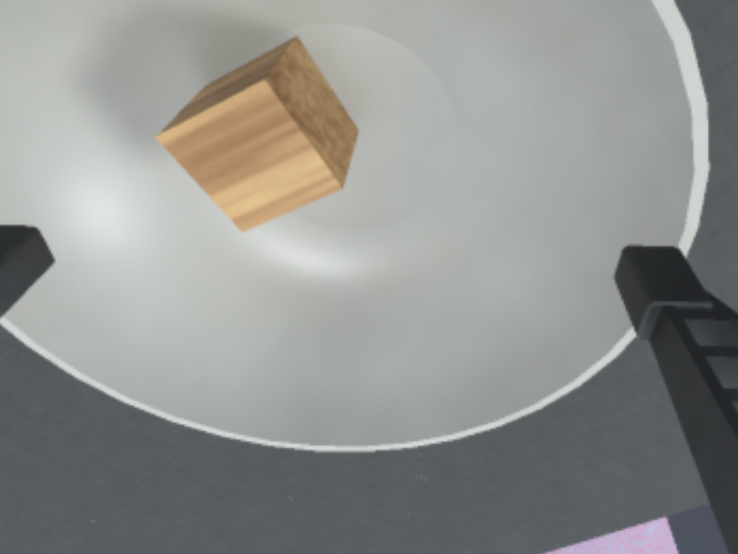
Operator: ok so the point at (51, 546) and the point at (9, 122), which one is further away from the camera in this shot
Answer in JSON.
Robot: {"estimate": "point at (51, 546)"}
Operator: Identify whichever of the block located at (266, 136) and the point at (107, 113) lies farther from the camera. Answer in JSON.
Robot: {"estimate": "point at (107, 113)"}
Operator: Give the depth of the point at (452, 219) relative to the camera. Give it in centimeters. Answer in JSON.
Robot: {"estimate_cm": 18}
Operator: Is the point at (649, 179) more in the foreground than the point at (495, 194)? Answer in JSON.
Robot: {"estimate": true}
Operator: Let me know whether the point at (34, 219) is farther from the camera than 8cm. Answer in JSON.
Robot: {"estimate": true}
